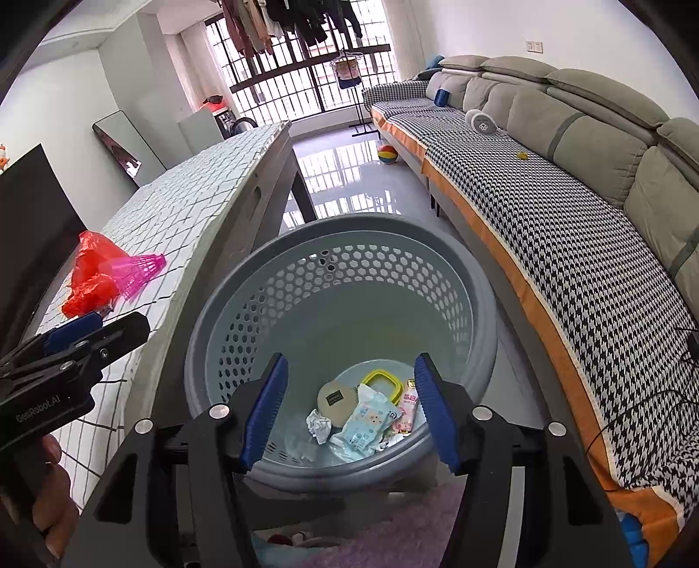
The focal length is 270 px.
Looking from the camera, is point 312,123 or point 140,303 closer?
point 140,303

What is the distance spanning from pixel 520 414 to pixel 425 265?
0.695 meters

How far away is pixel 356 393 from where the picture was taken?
0.388m

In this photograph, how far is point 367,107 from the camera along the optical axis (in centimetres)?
216.1

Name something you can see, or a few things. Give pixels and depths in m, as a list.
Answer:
- grey perforated plastic basket [279,297]: 0.325 m

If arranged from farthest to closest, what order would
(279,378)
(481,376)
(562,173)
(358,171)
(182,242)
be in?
(358,171) → (562,173) → (182,242) → (481,376) → (279,378)

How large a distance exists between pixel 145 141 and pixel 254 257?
8.468 ft

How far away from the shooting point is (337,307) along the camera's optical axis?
0.361m

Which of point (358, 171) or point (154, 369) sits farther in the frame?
point (358, 171)

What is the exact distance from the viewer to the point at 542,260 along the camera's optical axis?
511 millimetres

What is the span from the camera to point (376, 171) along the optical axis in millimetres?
2018

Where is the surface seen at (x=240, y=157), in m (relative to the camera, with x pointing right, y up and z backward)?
(-0.258, 0.327, -0.530)

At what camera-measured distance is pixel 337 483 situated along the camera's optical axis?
11.6 centimetres

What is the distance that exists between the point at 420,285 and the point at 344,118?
12.522 feet

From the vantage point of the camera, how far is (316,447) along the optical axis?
0.350 metres

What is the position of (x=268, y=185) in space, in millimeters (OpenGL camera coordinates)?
(-175, 242, -523)

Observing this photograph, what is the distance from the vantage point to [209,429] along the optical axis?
6.3 cm

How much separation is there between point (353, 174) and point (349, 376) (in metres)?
2.002
